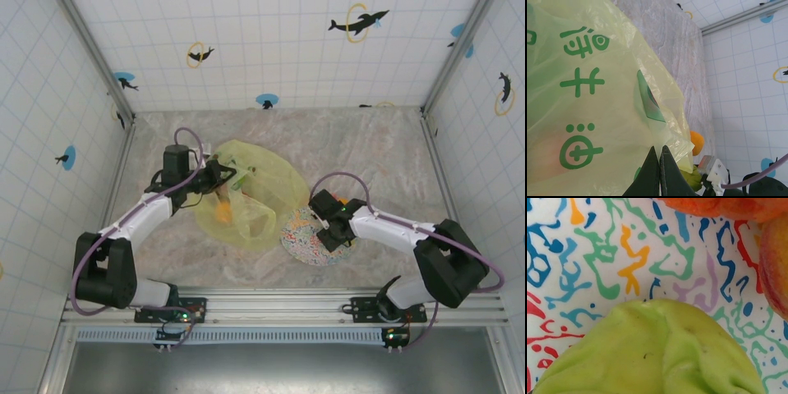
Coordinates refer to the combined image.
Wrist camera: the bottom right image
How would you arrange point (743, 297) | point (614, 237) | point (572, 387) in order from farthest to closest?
point (743, 297)
point (614, 237)
point (572, 387)

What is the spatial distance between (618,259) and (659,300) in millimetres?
21

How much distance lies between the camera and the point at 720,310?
0.355 ft

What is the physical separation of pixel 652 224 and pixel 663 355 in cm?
4.6

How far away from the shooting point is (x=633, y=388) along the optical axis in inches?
2.72

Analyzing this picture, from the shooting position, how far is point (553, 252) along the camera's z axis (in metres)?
0.084

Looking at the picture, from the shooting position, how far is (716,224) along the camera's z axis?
0.098 m

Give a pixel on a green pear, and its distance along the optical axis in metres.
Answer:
[651,374], 0.072 metres

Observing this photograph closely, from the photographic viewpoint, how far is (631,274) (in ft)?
0.307

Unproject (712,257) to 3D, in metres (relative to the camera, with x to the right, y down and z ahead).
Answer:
(0.021, -0.015, 0.101)

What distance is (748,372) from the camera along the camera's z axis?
0.078 metres

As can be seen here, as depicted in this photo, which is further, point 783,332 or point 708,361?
point 783,332

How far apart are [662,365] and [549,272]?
49mm

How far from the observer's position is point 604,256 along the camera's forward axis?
3.51 inches

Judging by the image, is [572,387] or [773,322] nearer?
[572,387]

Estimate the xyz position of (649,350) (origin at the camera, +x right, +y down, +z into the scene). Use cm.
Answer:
(-0.2, 1.7, 7.7)

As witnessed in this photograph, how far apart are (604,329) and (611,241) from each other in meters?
0.031

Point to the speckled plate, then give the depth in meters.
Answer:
[527,238], 0.081 meters

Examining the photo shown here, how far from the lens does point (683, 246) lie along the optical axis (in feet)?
0.316
